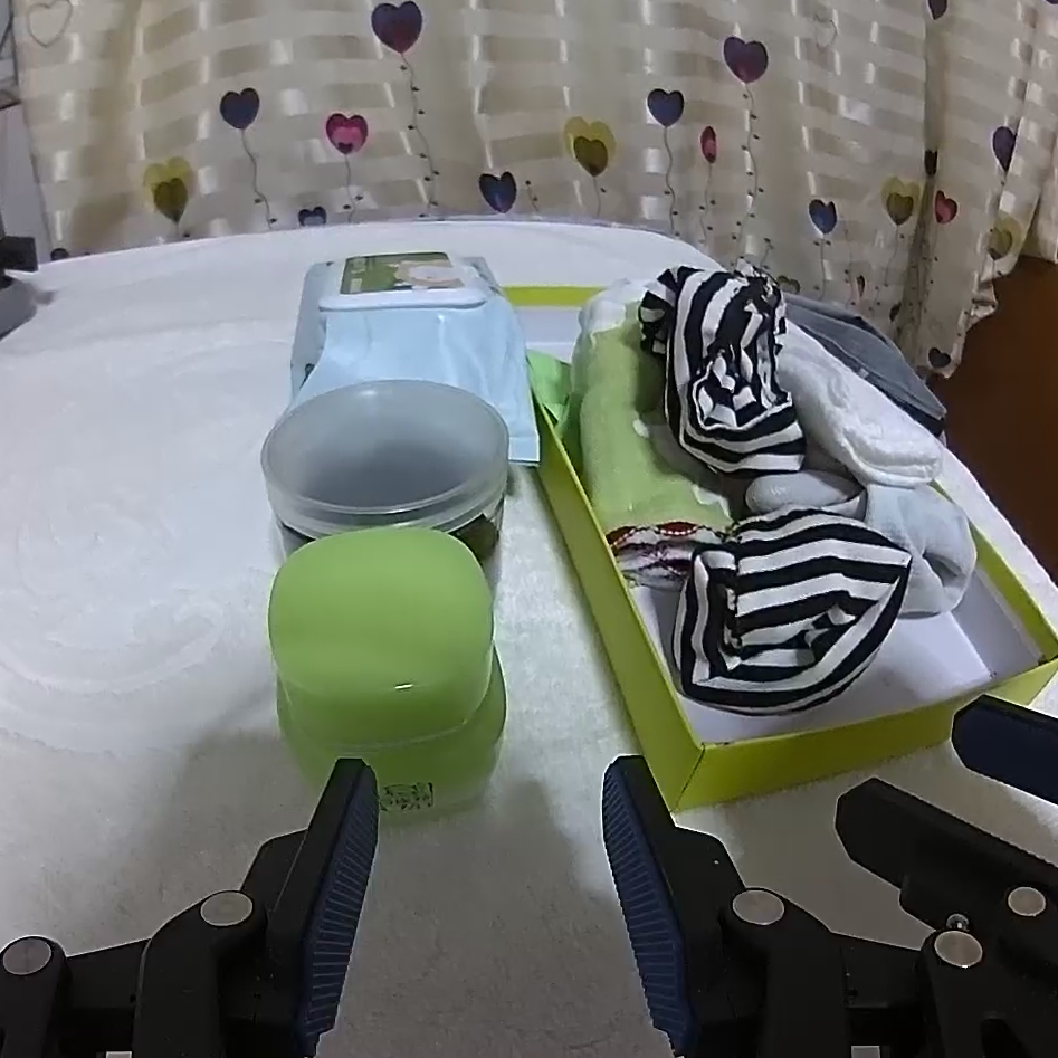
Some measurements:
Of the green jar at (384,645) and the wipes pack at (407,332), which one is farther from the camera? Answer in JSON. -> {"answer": "wipes pack"}
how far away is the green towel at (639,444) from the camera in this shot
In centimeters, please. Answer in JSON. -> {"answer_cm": 21.6}
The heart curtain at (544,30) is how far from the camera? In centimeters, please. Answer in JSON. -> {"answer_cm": 55.7}
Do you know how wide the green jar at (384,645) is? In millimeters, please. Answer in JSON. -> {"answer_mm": 46}
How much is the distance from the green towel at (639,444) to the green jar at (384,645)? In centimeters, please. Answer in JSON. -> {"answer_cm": 12.2}
